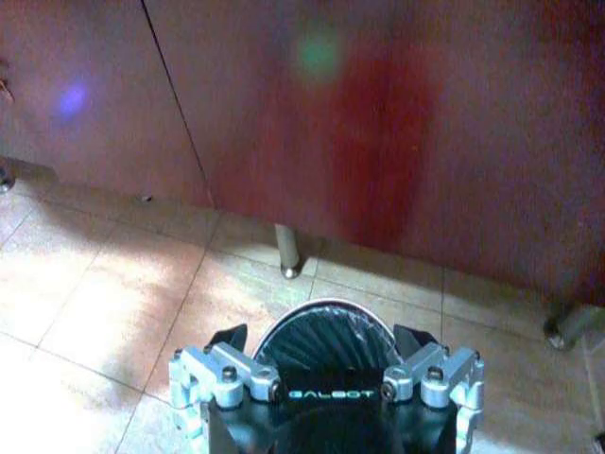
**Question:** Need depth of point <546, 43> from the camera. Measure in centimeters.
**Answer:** about 29.0 cm

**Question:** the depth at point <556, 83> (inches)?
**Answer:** about 12.2 in

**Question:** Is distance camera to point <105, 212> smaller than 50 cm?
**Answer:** no

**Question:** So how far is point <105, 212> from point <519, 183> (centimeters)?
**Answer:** about 107.0 cm

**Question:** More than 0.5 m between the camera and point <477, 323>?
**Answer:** yes

